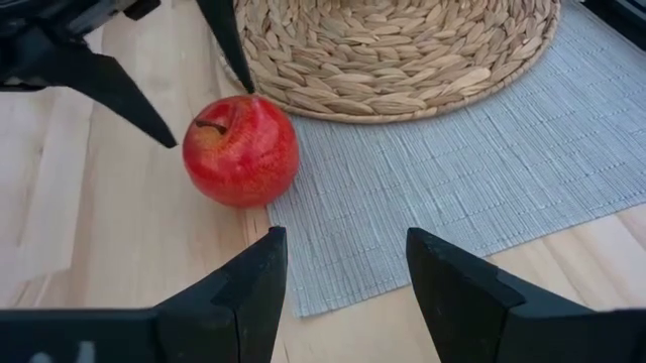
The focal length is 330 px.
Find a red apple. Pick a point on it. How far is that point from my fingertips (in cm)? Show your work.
Where the fingertips would meet: at (352, 239), depth ≈ 10.9 cm
Red apple: at (240, 151), depth ≈ 20.4 cm
Ahead = object depth − fingertip depth = 20.4 − 10.9 = 9.5 cm
Right of the fingertips ≈ -6.0 cm
Down from the fingertips ≈ -3.8 cm
Distance = √(ahead² + right² + down²) = √(9.5² + (-6.0)² + (-3.8)²) = 11.9 cm
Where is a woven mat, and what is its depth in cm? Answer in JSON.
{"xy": [394, 50], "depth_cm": 31.7}
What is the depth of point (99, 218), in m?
0.274
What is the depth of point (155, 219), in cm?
26.7
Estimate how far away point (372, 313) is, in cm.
21.1
